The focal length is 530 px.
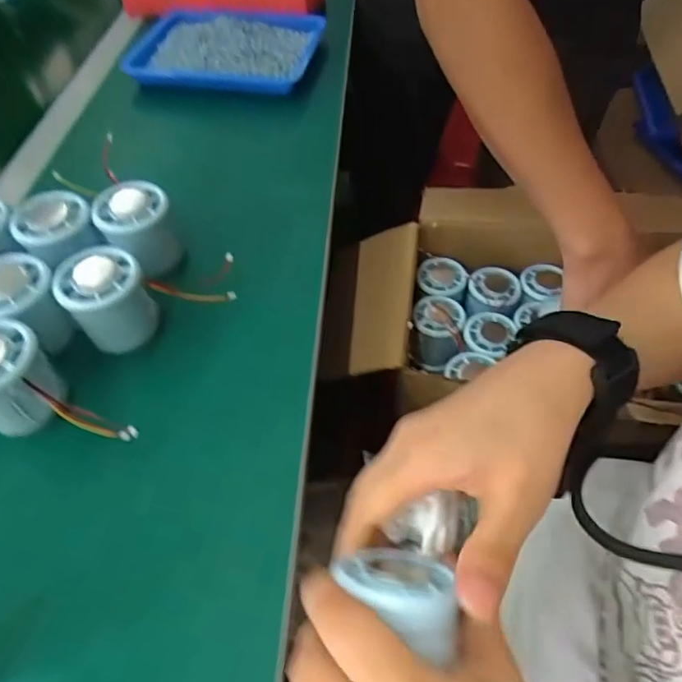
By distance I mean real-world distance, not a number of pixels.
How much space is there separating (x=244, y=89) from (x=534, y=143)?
1.146 ft

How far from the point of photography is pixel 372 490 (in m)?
0.254

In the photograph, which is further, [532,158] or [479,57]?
[532,158]

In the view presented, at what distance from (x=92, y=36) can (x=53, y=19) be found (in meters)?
0.087

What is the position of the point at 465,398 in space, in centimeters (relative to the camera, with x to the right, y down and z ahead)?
(6.0, 2.8, 25.9)

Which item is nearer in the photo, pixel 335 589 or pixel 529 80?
pixel 335 589

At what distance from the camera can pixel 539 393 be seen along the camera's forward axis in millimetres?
254

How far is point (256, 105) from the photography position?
2.073 feet

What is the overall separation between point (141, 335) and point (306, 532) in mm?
210

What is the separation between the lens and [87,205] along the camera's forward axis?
0.415 meters

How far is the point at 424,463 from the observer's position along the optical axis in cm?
24.1

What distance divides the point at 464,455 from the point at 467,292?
38.7 centimetres

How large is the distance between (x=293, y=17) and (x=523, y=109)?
426mm

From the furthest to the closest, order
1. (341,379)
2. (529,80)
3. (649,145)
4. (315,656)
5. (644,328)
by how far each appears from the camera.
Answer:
(649,145) > (341,379) > (529,80) > (644,328) > (315,656)

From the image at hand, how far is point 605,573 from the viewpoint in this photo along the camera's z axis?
31.0 centimetres

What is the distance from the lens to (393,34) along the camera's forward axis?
77.1 centimetres

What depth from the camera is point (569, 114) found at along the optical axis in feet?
1.381

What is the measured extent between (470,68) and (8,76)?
144.6 cm

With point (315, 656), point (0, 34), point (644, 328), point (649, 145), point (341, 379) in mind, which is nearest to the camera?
point (315, 656)

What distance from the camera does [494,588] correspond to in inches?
7.97

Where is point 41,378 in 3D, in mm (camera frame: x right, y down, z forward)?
(-196, 24, 351)

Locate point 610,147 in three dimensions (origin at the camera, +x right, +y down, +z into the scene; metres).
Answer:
(0.572, -0.411, 1.134)

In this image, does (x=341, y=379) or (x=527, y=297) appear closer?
(x=341, y=379)
